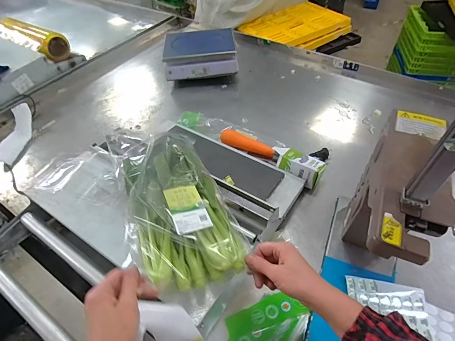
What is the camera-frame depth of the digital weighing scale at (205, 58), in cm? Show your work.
Opposite edges: (162, 58), (236, 51)
Actual span across the view ≈ 28.3 cm
Span in pixels = sqrt((236 - 162)^2 + (58 - 51)^2) = 74 px
Focal length ≈ 300 px
Distance = focal length * actual span / span in pixels = 300 * 28.3 / 74 = 114.7 cm
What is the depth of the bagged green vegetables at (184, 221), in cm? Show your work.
Opposite edges: (148, 144), (216, 281)
Actual span across the view ≈ 28.9 cm
Span in pixels = sqrt((216 - 148)^2 + (281 - 144)^2) = 153 px
Distance = focal length * actual span / span in pixels = 300 * 28.9 / 153 = 56.7 cm
